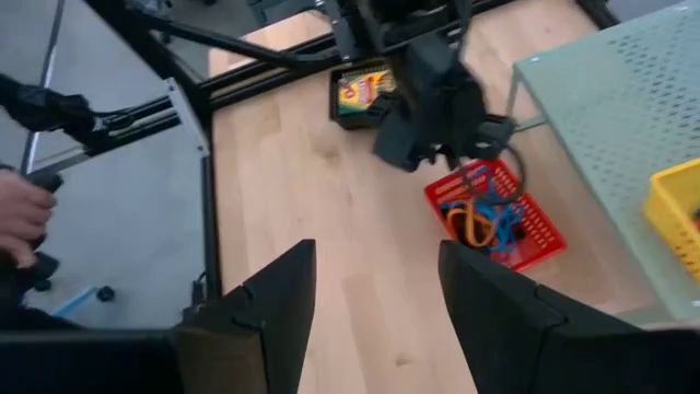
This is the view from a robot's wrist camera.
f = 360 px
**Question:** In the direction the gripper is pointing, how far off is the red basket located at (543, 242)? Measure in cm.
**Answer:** 31.2 centimetres

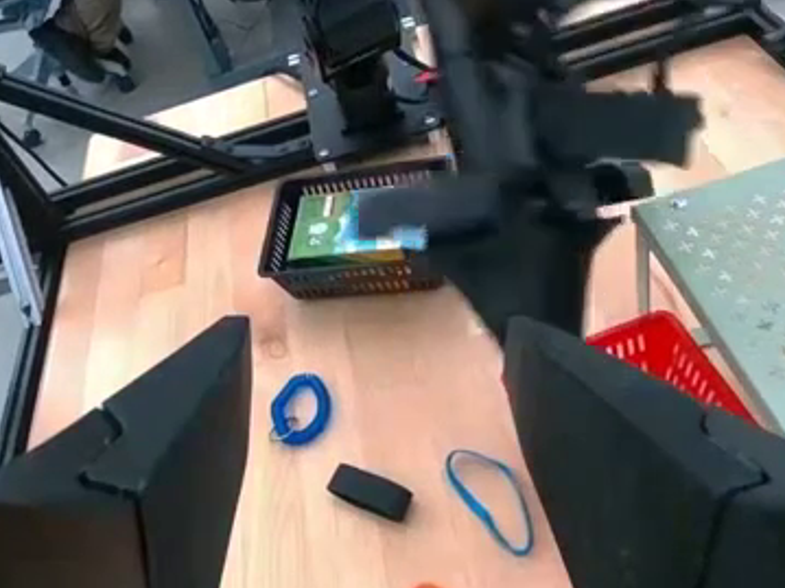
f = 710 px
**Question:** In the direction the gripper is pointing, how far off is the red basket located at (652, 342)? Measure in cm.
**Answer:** 28.8 centimetres

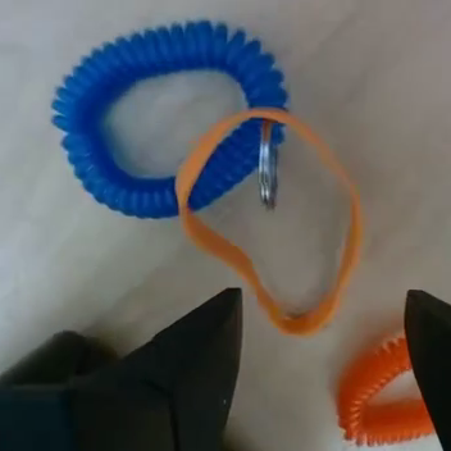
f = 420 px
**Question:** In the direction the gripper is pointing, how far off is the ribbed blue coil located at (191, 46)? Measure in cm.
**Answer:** 1.7 centimetres

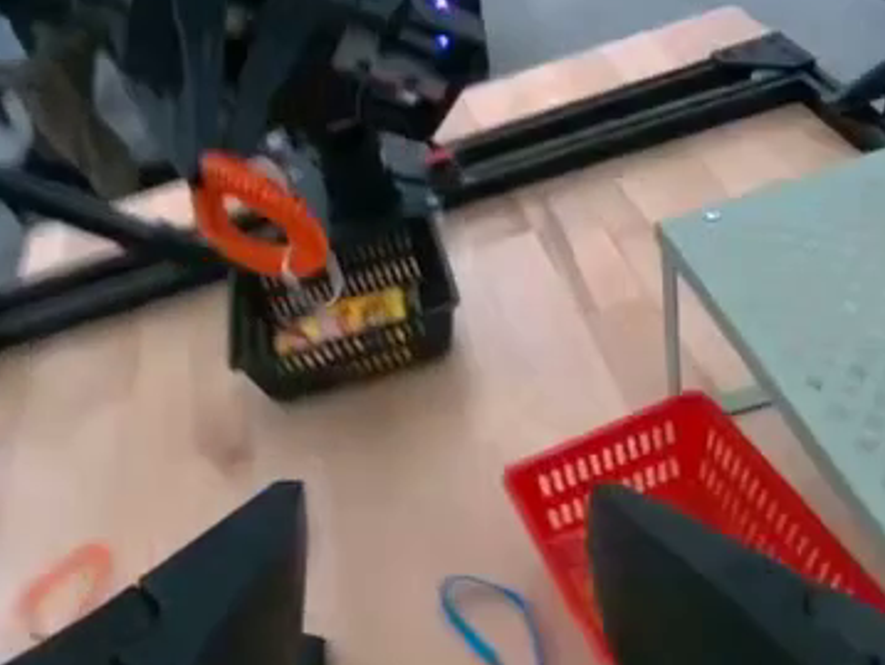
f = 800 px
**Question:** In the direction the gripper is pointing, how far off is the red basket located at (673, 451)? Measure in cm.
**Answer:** 27.9 centimetres

